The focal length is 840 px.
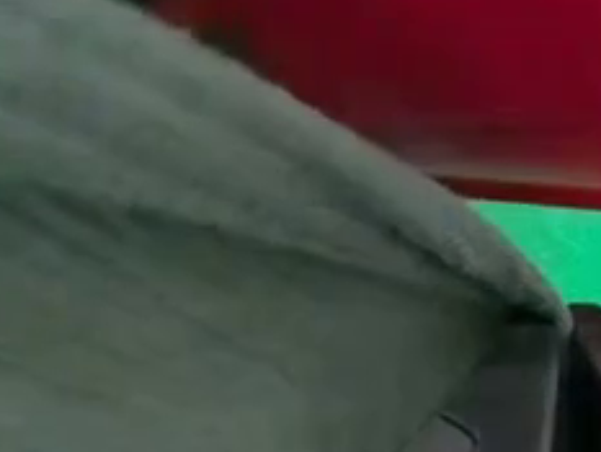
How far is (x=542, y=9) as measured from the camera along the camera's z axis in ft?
0.337

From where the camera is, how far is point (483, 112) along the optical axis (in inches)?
5.61

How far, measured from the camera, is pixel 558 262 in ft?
1.142

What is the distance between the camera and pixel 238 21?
0.199 meters

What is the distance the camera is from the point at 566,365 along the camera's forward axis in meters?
0.096

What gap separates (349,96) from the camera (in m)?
0.185
